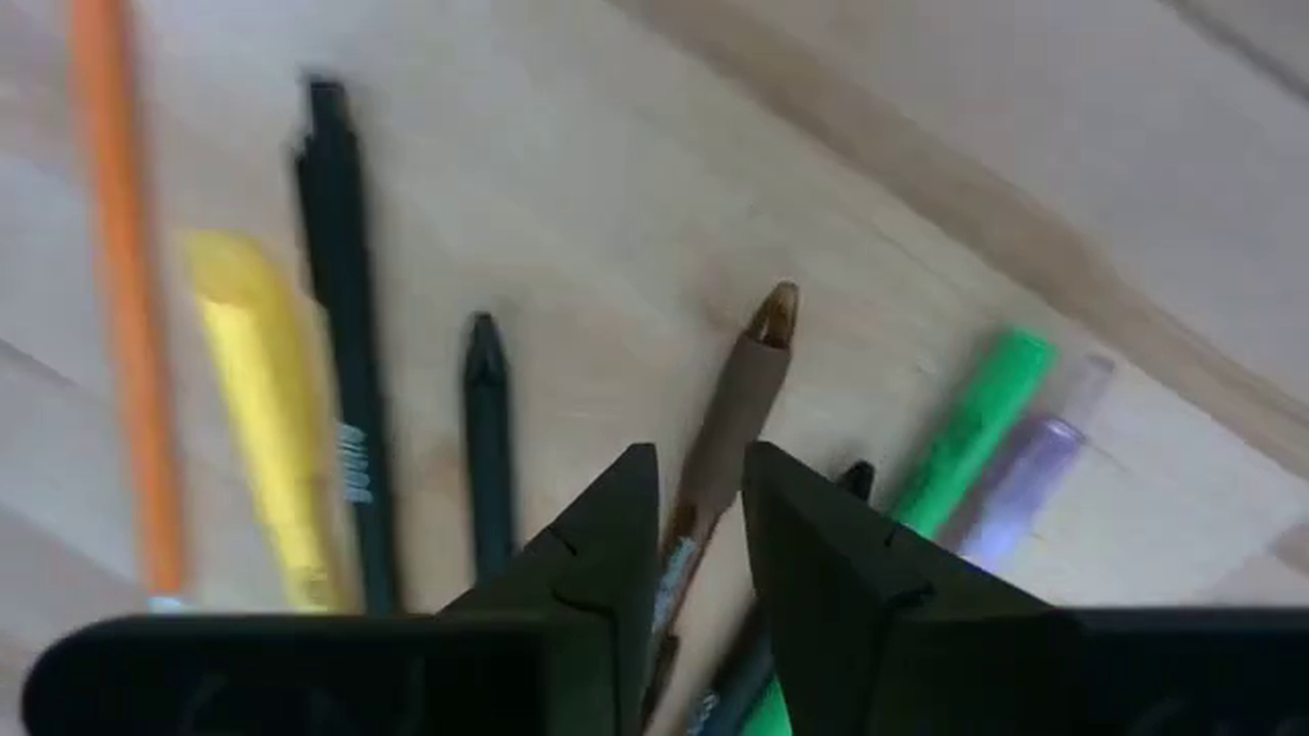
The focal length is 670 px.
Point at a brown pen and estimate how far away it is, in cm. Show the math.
Position in the image: (729, 426)
Opposite edges: (677, 489), (726, 509)
Apparent span = √((726 - 677)² + (509 - 489)²) = 53 px
Actual span ≈ 1.1 cm
Distance from the camera = focal length × actual span / apparent span = 670 × 1.1 / 53 = 13.9 cm
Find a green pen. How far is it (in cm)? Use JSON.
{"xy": [972, 444], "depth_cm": 11.9}
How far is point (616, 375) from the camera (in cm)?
13.1
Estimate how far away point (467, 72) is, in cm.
11.7
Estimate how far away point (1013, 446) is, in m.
0.123
